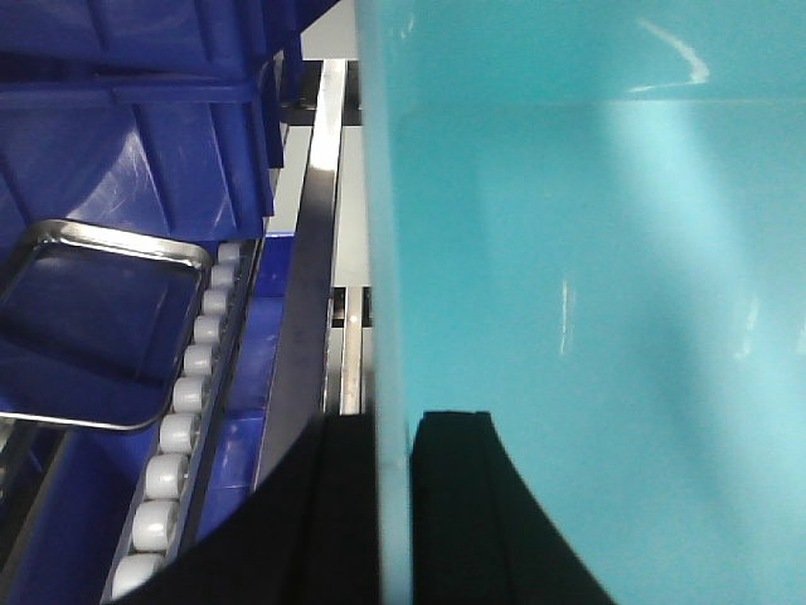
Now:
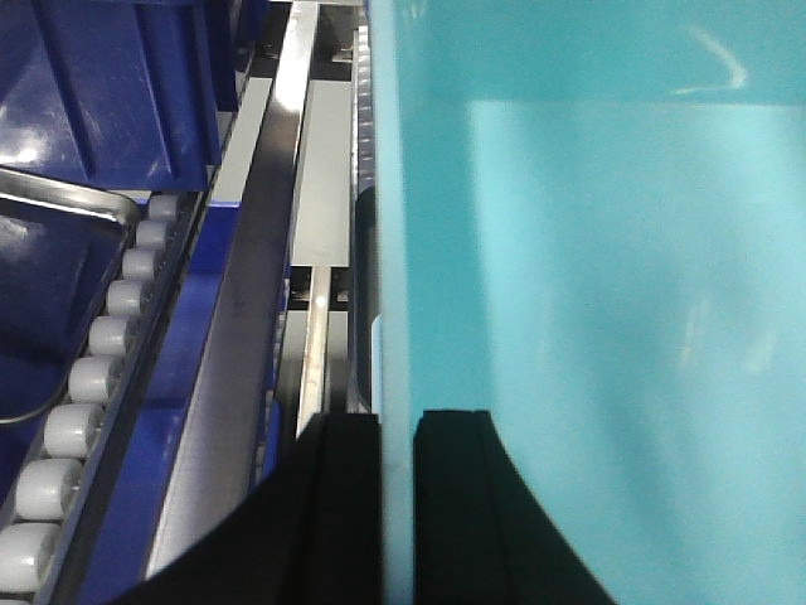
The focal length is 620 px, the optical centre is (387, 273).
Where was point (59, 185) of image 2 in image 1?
[148, 239]
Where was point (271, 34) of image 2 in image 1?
[305, 89]
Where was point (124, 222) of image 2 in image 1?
[198, 266]
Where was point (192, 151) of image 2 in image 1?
[251, 207]
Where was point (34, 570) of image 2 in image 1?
[164, 534]
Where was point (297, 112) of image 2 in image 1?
[333, 166]
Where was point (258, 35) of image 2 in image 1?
[296, 90]
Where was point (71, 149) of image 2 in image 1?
[157, 210]
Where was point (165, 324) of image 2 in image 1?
[237, 349]
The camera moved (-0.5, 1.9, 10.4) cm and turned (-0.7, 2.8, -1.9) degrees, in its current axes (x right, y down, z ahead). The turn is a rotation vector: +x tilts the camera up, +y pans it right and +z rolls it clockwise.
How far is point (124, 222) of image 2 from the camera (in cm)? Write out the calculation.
Match in image 1: (198, 266)
Lens distortion: small
With the camera's turn undone = (198, 266) rotated by (0.7, -2.8, 1.9) degrees = (165, 251)
Disparity in x = 165 − 124 = 41 px
Pixels from centre = 165 − 387 = -222 px
Depth = (focal length × move right − pixels from centre × move ahead) ÷ disparity = (620 × (-0.5) − (-222) × 10.4) ÷ 41 = (-310 − (-2308.8)) ÷ 41 = 1998.8 ÷ 41 = 48.8 cm
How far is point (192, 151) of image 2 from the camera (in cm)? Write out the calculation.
Match in image 1: (251, 207)
Lens distortion: small
With the camera's turn undone = (251, 207) rotated by (0.7, -2.8, 1.9) degrees = (221, 193)
Disparity in y = 193 − 151 = 42 px
Pixels from centre = 193 − 273 = -80 px
Depth = (focal length × move down − pixels from centre × move ahead) ÷ disparity = (620 × 1.9 − (-80) × 10.4) ÷ 42 = (1178 − (-832)) ÷ 42 = 2010 ÷ 42 = 47.9 cm
